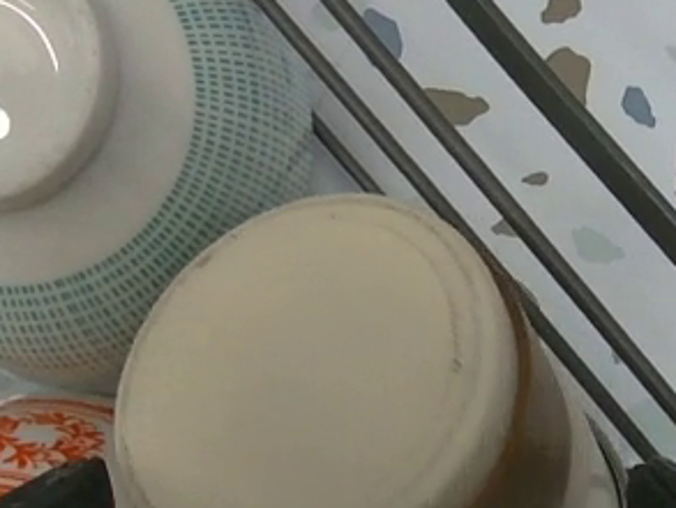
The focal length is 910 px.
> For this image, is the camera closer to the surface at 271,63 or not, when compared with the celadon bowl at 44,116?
nope
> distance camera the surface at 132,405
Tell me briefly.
Close to 132 millimeters.
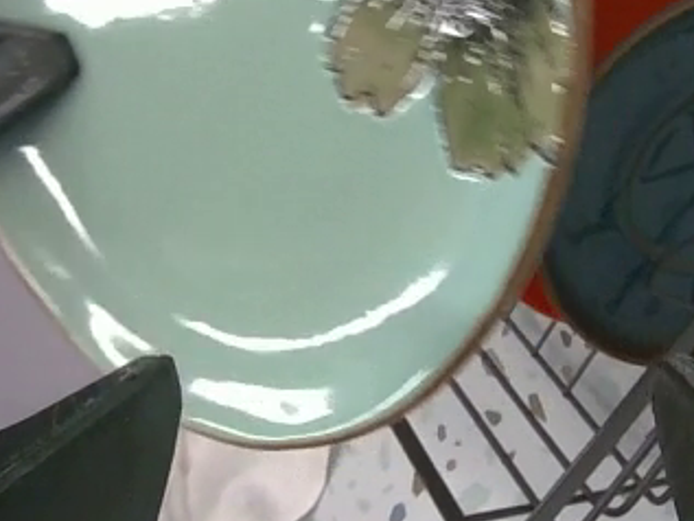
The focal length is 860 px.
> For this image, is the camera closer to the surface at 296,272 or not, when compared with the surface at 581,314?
yep
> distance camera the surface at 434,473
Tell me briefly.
Close to 308 millimeters.
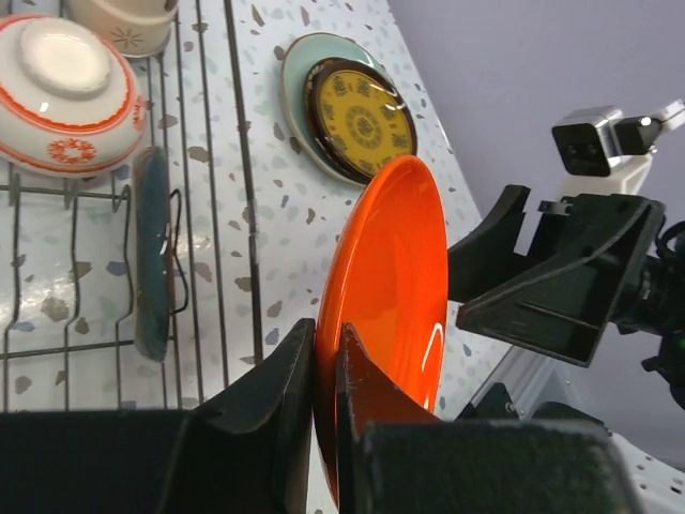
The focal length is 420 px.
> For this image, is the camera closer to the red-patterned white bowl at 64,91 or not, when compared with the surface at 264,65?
yep
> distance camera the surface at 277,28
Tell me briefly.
Close to 481 millimeters.
